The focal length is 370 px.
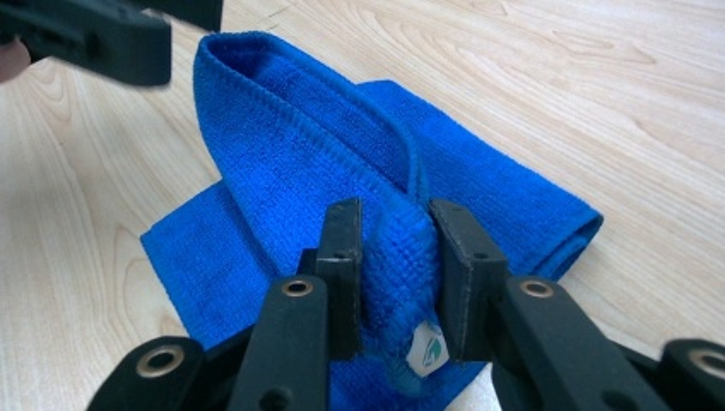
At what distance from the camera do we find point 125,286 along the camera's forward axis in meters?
0.180

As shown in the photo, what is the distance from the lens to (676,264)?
141mm

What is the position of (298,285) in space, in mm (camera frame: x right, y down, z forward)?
(-11, 14, 65)

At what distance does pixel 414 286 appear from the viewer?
78 mm

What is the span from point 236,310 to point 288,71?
91mm

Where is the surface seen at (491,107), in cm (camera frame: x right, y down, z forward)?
(7.3, -5.5, 21.0)

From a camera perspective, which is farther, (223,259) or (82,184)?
(82,184)

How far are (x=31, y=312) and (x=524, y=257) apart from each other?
0.228 m

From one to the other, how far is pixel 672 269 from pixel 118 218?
266 mm

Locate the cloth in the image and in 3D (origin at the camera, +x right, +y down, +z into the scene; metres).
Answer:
(282, 172), at (-0.024, -0.010, 0.113)

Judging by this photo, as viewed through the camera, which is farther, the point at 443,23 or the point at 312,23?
the point at 312,23

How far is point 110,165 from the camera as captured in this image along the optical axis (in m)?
0.241

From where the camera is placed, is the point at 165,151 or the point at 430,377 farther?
the point at 165,151

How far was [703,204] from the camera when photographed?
15.3cm

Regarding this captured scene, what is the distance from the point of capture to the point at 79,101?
0.298 meters

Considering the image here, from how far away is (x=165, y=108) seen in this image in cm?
27.0

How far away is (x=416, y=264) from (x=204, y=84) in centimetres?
10.0

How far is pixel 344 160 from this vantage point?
99 millimetres
